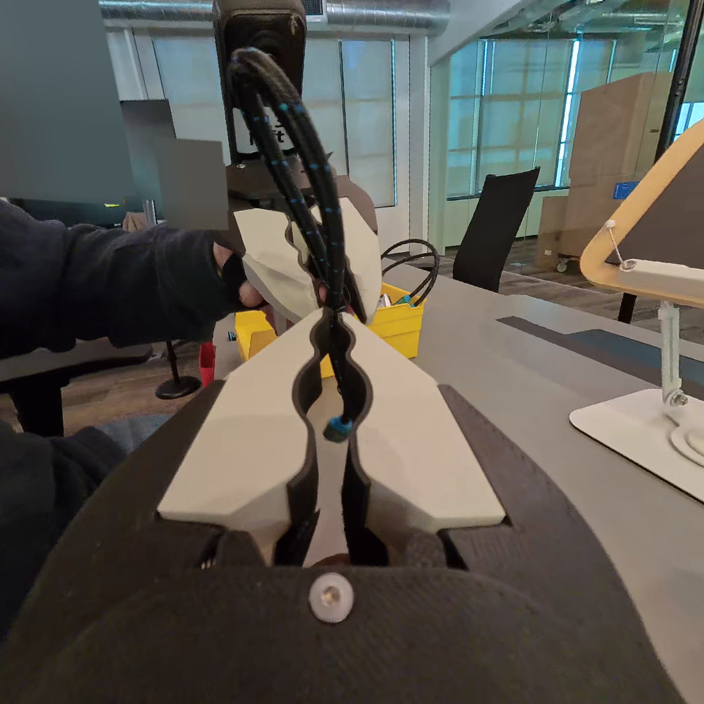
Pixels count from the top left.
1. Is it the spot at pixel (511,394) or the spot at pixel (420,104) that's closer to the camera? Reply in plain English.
Going with the spot at pixel (511,394).
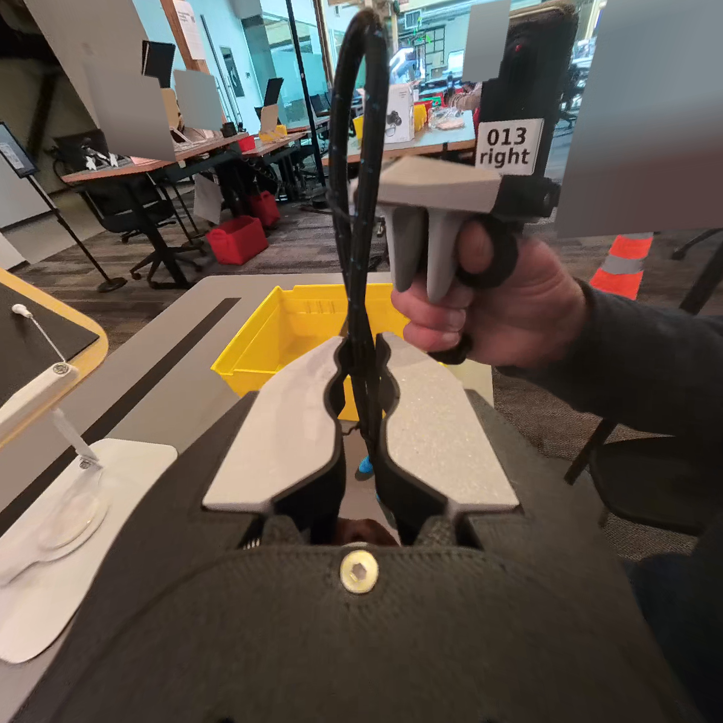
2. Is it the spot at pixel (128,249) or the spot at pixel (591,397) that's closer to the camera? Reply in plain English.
Going with the spot at pixel (591,397).
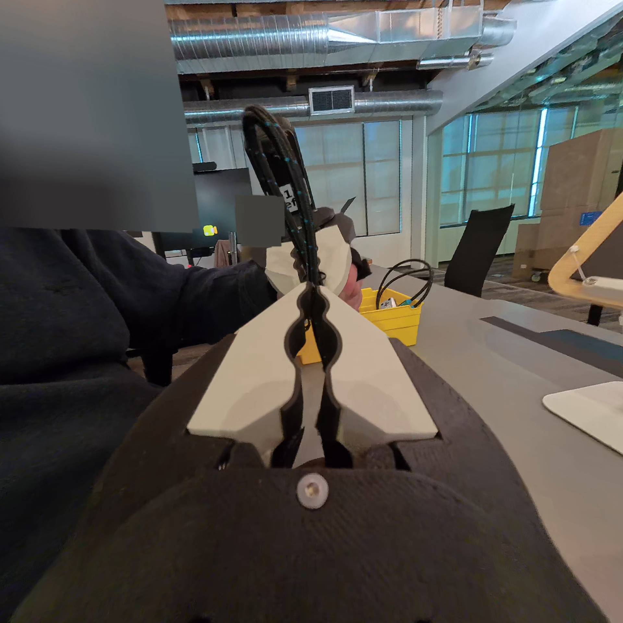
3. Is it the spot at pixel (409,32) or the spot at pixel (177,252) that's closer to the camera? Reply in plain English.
Going with the spot at pixel (409,32).
